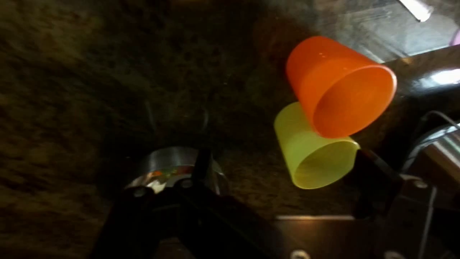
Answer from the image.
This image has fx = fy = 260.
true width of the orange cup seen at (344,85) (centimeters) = 10.1
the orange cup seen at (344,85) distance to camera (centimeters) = 27.0
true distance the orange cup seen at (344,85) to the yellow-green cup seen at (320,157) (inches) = 3.5
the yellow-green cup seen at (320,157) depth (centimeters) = 31.2
